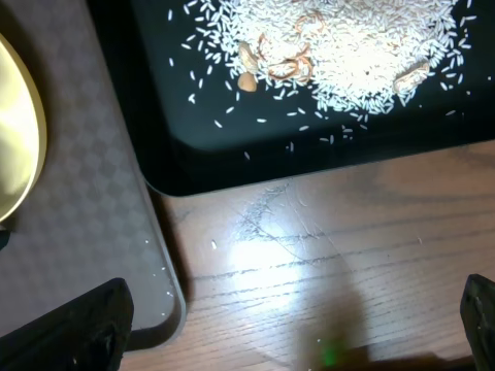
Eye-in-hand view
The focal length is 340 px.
Euclidean distance to the black tray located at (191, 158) from fingertips: 18.7 cm
